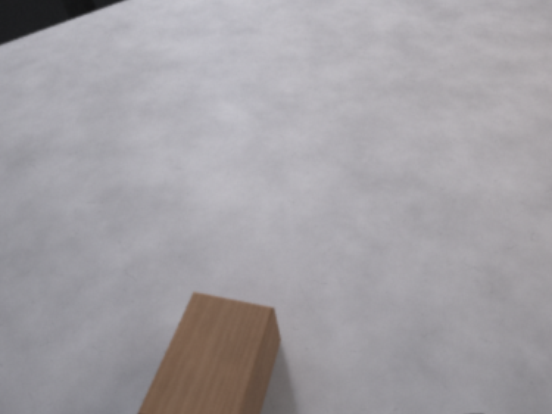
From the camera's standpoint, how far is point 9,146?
0.447 metres

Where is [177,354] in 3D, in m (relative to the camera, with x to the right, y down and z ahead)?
(-0.056, 0.085, 0.204)

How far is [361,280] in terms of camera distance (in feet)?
0.938

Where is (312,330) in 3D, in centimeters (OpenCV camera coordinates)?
(2.8, 9.4, 26.1)

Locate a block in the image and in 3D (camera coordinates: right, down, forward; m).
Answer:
(215, 373), at (-0.033, 0.093, 0.194)

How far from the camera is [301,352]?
25.0 cm

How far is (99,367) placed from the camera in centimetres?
25.9

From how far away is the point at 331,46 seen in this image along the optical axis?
551 millimetres

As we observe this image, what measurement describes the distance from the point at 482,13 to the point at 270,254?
1.779ft

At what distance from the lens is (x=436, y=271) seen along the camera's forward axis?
285 millimetres

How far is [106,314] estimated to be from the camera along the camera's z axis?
0.288 m

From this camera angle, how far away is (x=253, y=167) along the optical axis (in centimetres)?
39.0
